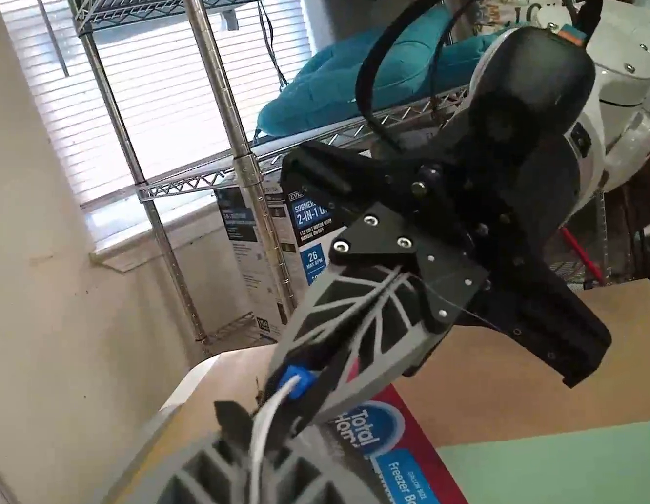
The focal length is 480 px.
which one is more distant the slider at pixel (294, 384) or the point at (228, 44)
My answer is the point at (228, 44).

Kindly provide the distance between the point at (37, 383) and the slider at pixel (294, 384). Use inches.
Best guess: 39.4 inches.

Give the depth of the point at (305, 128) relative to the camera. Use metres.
Close to 1.140 metres.

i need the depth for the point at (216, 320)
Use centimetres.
Looks like 119.0 centimetres.

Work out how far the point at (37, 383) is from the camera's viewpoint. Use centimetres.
Approximately 90.5 centimetres.

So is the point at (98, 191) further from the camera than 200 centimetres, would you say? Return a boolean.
false

